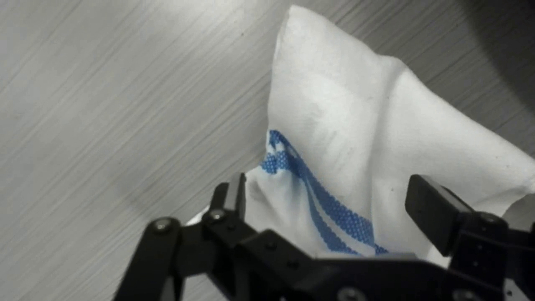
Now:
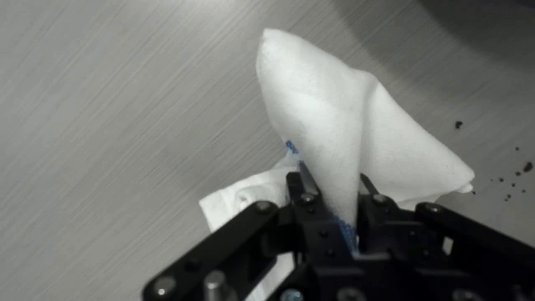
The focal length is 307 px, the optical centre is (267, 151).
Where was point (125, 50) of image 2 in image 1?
[94, 129]
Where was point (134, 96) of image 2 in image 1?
[104, 187]
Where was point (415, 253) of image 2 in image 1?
on the gripper
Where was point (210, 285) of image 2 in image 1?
on the gripper
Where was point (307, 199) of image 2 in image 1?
on the gripper
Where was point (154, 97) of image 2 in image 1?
[130, 190]
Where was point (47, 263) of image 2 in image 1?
out of view
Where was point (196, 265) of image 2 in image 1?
on the gripper
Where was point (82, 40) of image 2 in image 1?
[39, 113]
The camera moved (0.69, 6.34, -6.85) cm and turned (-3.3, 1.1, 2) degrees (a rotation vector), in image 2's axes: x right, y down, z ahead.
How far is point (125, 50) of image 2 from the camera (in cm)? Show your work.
Match in image 1: (94, 129)
Lens distortion: small
Without the rotation = (94, 129) rotated by (3.3, -1.1, -2) degrees = (84, 117)
Shift in y = 117 - 50 = 67 px
Pixels from centre = 117 - 151 = -34 px
Depth = (focal length · move down - pixels from centre · move ahead) / shift = (307 · 6.34 - (-34) · (-6.85)) / 67 = (1946.38 - 232.9) / 67 = 1713.48 / 67 = 25.6 cm
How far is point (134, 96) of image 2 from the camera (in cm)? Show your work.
Match in image 1: (104, 187)
Lens distortion: small
Without the rotation = (104, 187) rotated by (3.3, -1.1, -2) degrees = (98, 175)
Shift in y = 175 - 96 = 79 px
Pixels from centre = 175 - 151 = 24 px
Depth = (focal length · move down - pixels from centre · move ahead) / shift = (307 · 6.34 - 24 · (-6.85)) / 79 = (1946.38 - (-164.4)) / 79 = 2110.78 / 79 = 26.7 cm
